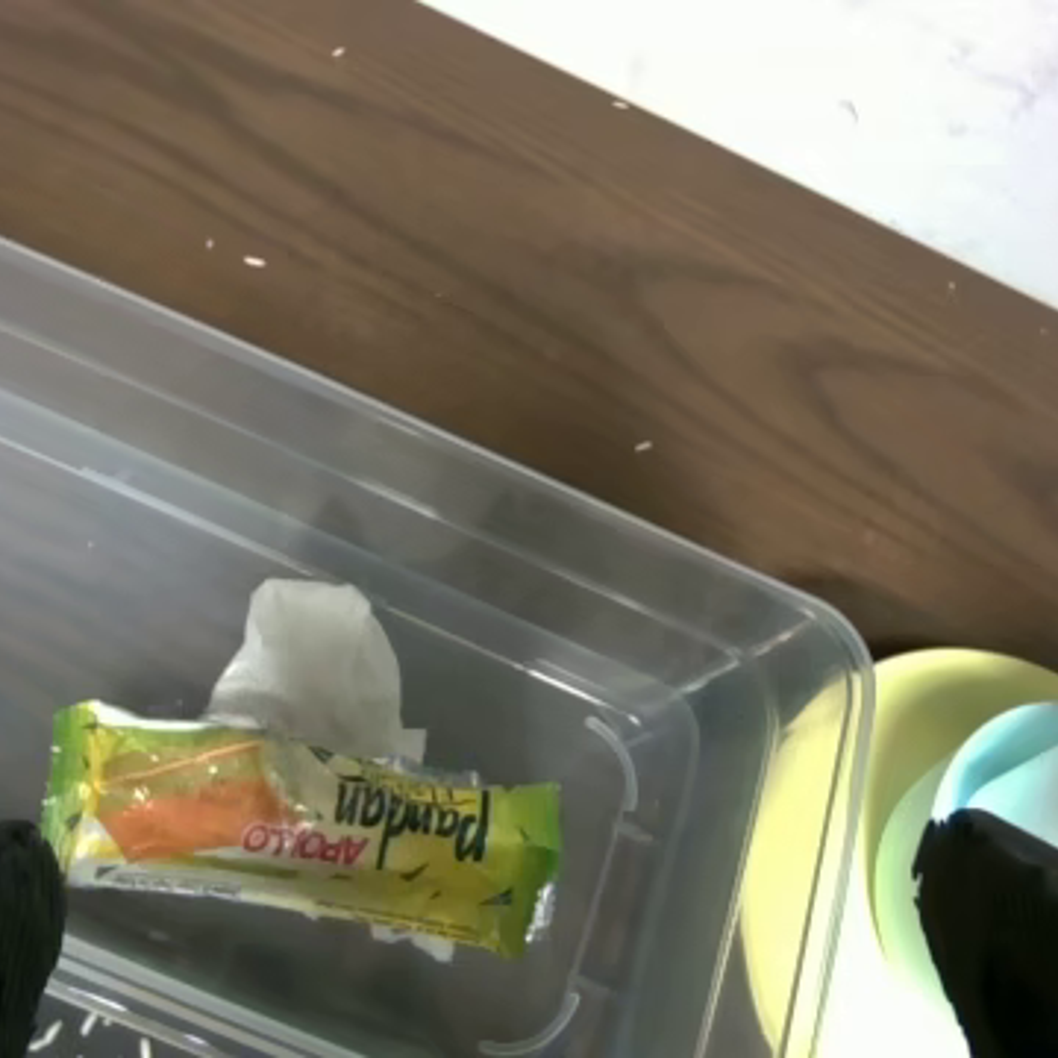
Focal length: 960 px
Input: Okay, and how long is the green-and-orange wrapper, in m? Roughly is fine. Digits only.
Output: 0.13
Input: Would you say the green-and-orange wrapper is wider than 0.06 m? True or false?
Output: false
